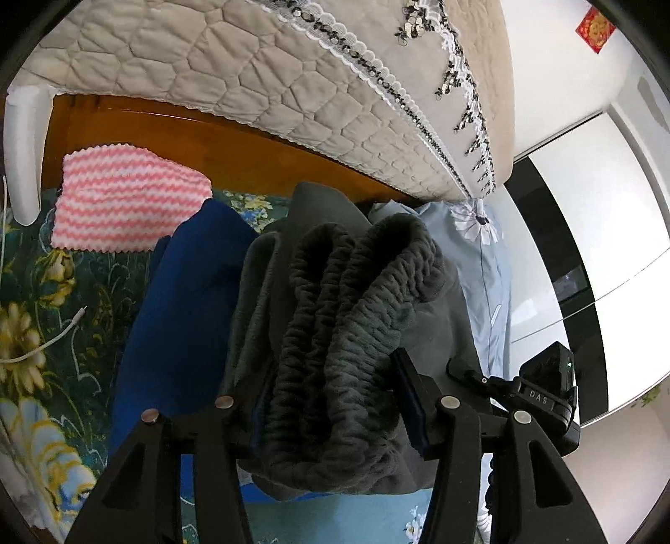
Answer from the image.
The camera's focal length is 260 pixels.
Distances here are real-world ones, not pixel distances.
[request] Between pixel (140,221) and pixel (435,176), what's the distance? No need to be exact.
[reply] About 25 inches.
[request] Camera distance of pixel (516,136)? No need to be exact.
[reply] Close to 35 inches.
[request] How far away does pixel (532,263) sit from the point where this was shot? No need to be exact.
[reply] Its depth is about 45 inches.
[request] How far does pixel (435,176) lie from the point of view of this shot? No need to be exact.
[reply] Looks like 23 inches.
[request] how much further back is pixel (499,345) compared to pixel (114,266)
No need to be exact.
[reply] Roughly 20 inches.
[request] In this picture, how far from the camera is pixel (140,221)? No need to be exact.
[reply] It's 9 inches away.
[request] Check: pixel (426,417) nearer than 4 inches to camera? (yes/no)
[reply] Yes.
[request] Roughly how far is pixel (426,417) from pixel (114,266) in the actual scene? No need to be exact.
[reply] Roughly 12 inches.
